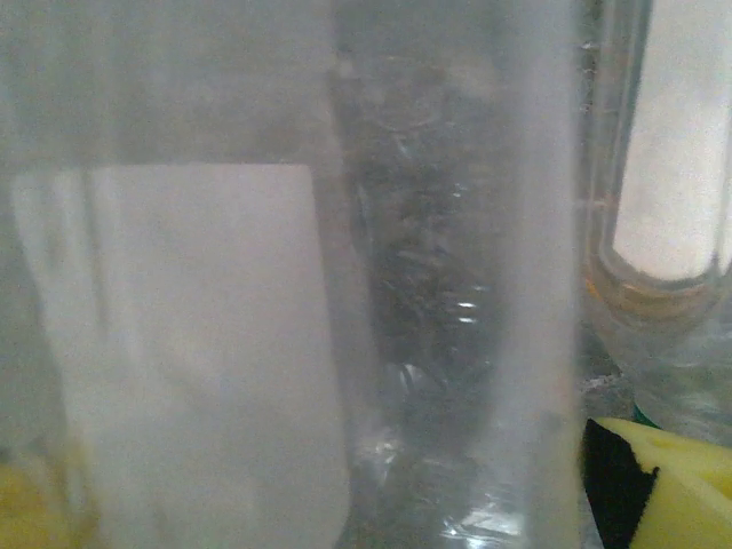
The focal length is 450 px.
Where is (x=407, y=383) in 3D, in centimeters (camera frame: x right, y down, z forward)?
(1.2, 2.8, 11.7)

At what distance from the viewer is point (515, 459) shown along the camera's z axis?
12.1cm

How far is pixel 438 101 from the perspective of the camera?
10.9 centimetres

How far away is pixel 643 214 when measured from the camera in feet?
0.378

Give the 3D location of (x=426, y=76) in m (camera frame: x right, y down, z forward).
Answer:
(0.016, -0.048, 0.108)

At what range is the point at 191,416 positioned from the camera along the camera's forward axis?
116 millimetres

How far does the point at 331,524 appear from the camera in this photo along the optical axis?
0.398 feet

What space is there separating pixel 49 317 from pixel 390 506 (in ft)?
0.333

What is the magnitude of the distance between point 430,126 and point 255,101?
0.140ft

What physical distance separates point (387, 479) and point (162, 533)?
6.2 centimetres

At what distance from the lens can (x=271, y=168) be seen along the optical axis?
11.0cm

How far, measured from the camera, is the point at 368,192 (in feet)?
0.366

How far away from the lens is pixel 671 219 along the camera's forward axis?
0.379 ft
